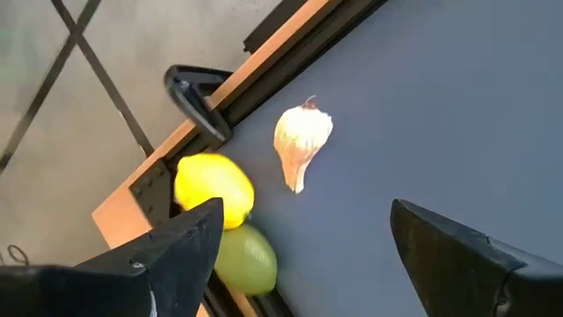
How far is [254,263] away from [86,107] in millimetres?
1770

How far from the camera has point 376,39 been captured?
19.0 centimetres

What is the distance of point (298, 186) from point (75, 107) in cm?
187.3

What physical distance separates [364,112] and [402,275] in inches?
4.91

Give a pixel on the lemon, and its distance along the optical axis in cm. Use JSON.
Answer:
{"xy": [214, 187], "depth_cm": 21.0}

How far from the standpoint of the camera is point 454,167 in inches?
7.32

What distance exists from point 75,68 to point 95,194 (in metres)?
0.724

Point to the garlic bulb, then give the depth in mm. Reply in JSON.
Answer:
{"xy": [299, 144], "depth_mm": 184}

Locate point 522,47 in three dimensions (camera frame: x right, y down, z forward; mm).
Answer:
(136, -65, 161)

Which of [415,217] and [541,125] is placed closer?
[415,217]

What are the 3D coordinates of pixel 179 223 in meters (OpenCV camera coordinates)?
(-0.030, 0.018, 0.081)

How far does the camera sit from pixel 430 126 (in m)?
0.187

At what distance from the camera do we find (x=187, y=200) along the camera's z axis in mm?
215

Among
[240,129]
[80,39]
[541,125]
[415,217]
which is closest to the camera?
[415,217]

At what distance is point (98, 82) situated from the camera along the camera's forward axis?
1.487 metres

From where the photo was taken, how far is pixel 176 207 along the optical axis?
27.5 cm

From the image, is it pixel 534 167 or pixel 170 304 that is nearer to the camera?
pixel 170 304

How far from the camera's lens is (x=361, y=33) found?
0.193 meters

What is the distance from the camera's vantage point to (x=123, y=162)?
1520mm
